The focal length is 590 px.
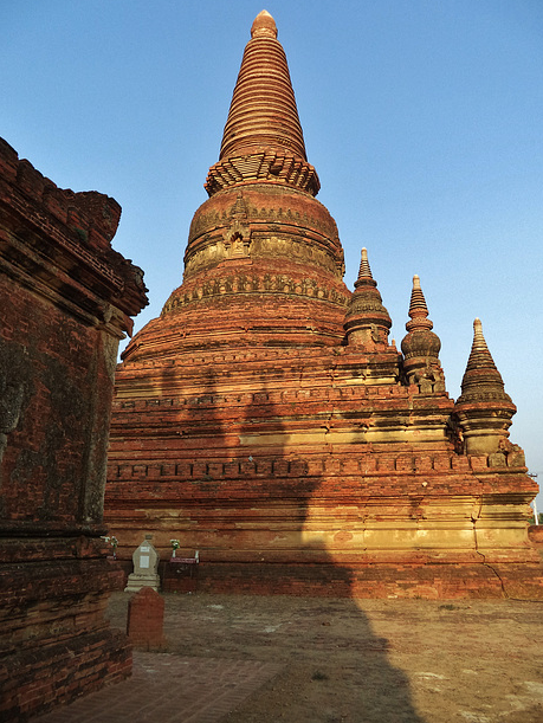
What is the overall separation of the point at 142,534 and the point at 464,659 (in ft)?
32.0

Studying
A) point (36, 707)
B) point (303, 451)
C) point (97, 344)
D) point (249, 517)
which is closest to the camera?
point (36, 707)

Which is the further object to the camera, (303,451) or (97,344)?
(303,451)

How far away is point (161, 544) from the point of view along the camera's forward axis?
15.4 metres

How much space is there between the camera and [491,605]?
1248 centimetres

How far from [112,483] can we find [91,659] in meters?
9.97

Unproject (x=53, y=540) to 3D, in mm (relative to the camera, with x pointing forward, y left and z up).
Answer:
(6536, 2400, -1970)

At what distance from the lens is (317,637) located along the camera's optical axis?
9.48 metres

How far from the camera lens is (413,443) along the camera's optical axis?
17.4 m

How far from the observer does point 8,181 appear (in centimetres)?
609

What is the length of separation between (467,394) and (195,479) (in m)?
8.50

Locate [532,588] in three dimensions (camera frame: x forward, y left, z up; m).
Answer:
(13.21, -5.83, -5.07)

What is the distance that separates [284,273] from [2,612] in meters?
22.3

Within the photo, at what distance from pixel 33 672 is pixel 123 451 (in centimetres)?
1346

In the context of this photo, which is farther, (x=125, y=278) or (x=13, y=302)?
(x=125, y=278)

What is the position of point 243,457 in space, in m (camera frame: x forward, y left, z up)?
(17.83, 0.85, -2.88)

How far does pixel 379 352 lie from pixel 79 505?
14.8m

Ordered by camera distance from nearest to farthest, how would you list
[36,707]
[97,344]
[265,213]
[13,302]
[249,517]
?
[36,707] → [13,302] → [97,344] → [249,517] → [265,213]

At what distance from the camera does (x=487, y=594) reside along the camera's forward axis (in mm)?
13250

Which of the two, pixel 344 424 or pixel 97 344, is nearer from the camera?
pixel 97 344

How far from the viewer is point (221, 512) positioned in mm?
15240

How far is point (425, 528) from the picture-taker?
47.8 feet

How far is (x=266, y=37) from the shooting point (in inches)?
1543
